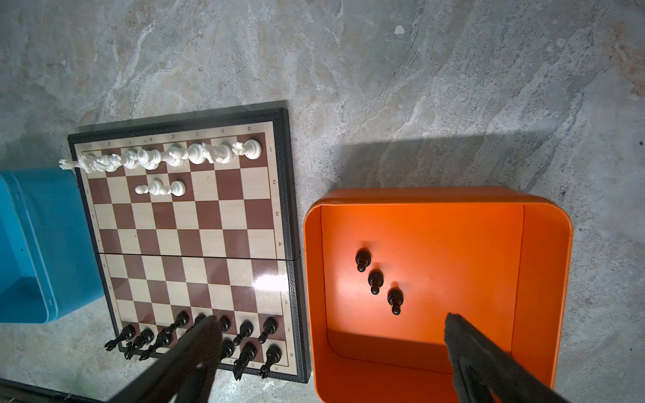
If the black pawn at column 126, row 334 were moved across to the opposite side of the gripper, which way would it go in the image, right or left?
[a] right [b] left
a

If the goal is to get the black pawn farther from the photo's vertical midline, should I tap its left or right side?
[a] left [b] right
b

If someone blew on the board at column 198, row 252 from the side facing the middle of the photo, which way would it drift in the image, right or left?
[a] right [b] left
b

If this photo were printed and then turned round through a half circle, which side would the orange tray at column 471, row 249 be on, left or right?
[a] right [b] left
b

